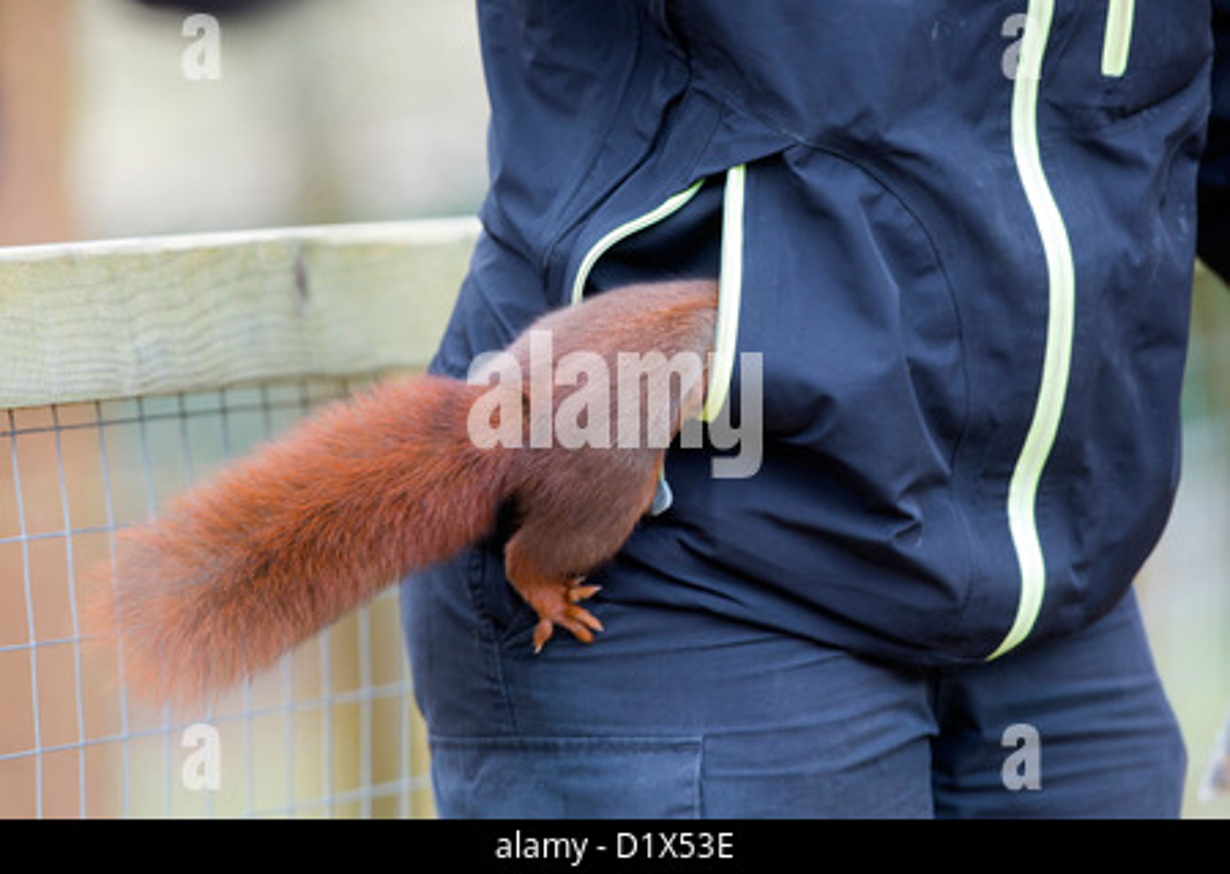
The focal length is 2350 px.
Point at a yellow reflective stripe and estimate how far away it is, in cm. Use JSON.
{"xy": [728, 296], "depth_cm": 111.6}
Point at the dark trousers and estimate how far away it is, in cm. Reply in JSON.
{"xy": [774, 716], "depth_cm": 116.0}
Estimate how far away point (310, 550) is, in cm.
114.0
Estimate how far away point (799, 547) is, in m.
1.150
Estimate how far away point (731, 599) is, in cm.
115.8
